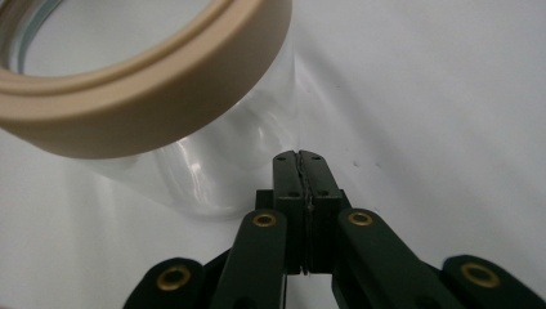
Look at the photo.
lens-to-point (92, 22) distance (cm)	19.3
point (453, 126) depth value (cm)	13.3
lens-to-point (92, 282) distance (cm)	12.5
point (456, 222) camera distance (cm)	11.6
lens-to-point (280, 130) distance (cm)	13.1
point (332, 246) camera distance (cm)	7.5
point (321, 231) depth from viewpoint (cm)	7.6
